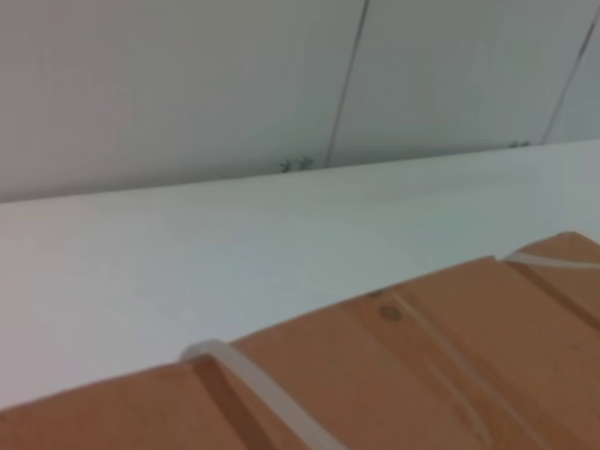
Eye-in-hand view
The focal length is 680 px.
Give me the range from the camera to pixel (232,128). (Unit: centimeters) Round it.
51 cm
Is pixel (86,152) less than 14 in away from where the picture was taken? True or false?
False
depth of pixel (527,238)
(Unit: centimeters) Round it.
54 cm
